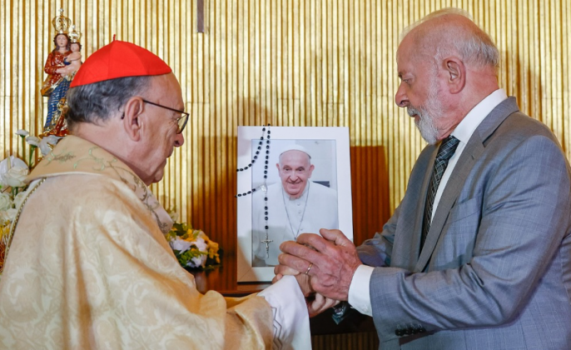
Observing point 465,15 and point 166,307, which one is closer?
point 166,307

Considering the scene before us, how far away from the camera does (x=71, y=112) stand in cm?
169

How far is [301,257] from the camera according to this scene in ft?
7.02

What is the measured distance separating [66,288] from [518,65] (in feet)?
9.29

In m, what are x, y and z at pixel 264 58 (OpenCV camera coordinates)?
(-0.11, -0.61, 3.15)

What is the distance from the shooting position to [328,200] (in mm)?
2746

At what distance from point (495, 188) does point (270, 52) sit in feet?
5.54

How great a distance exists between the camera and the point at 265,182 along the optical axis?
8.93ft

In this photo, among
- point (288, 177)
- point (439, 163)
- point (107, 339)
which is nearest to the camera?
point (107, 339)

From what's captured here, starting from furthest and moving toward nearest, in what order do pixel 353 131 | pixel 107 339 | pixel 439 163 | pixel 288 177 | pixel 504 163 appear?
pixel 353 131 → pixel 288 177 → pixel 439 163 → pixel 504 163 → pixel 107 339

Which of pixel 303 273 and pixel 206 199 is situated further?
pixel 206 199

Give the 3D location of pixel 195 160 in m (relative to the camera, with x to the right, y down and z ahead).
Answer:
(-0.47, -0.08, 3.12)

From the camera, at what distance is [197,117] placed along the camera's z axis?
123 inches

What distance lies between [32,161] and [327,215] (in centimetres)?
147

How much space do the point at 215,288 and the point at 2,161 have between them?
127cm

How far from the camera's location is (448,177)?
2.12 metres

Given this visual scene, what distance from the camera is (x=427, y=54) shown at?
2.15 meters

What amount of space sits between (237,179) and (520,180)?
4.26ft

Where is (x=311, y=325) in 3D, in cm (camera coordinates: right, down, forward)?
(10, 60, 241)

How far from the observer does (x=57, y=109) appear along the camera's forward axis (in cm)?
263

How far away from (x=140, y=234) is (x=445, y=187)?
1.03 metres

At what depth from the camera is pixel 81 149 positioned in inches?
61.3
